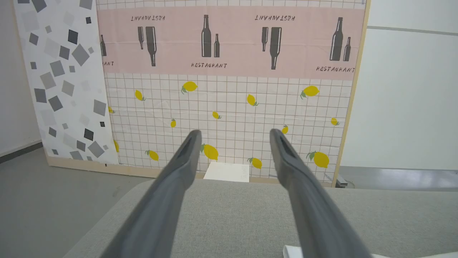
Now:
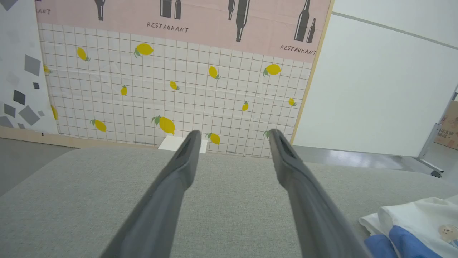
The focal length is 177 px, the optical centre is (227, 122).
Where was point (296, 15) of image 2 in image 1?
[329, 37]
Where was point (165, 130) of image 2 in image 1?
[209, 157]
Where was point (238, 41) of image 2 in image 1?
[273, 68]
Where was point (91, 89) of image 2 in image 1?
[146, 124]
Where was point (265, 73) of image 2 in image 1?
[303, 95]
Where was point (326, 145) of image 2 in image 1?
[379, 163]
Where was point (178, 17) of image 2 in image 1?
[217, 55]
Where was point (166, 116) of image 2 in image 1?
[210, 143]
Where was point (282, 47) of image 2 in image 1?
[318, 69]
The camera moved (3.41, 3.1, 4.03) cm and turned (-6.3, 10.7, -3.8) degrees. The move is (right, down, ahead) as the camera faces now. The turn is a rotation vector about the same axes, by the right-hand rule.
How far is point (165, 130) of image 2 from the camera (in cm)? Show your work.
In image 1: (209, 157)
Lens distortion: small
With the camera's turn undone = (209, 157) rotated by (6.3, -10.7, 3.8) degrees = (173, 136)
Disparity in x = 173 - 165 = 8 px, too small to triangulate
Estimated depth ≈ 94.1 cm
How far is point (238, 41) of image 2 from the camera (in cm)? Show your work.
In image 1: (273, 68)
Lens distortion: small
With the camera's turn undone = (273, 68) rotated by (6.3, -10.7, 3.8) degrees = (244, 50)
Disparity in y = 50 - 41 = 9 px, too small to triangulate
Estimated depth ≈ 79.6 cm
